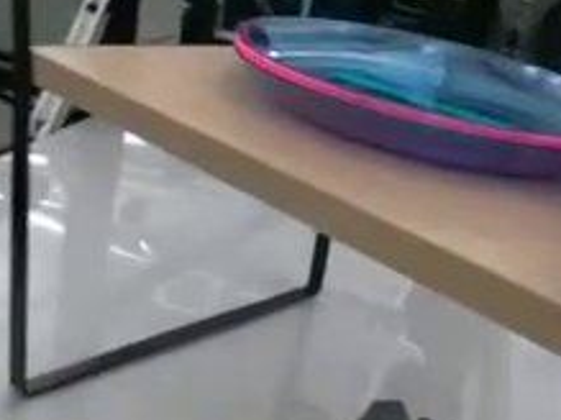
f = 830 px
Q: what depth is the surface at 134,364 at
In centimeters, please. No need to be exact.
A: around 39 cm
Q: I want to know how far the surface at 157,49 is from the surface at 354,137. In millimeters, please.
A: around 114 mm
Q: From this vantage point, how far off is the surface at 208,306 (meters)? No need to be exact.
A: around 0.45 m
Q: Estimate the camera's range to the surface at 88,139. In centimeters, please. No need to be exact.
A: around 66 cm
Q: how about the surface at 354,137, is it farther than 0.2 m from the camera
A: yep
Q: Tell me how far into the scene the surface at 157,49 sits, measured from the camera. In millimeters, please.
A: around 340 mm
